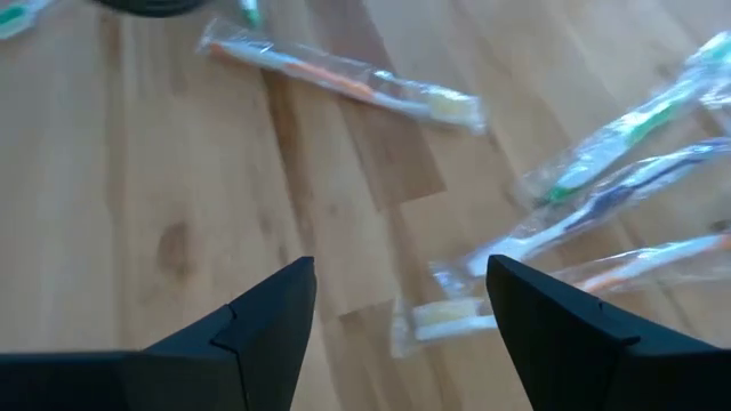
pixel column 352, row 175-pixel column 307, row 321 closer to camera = pixel column 307, row 321
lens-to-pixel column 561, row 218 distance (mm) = 207
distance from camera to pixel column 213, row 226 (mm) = 200
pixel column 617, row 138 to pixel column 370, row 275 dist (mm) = 176
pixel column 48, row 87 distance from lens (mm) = 237
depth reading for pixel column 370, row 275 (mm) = 191
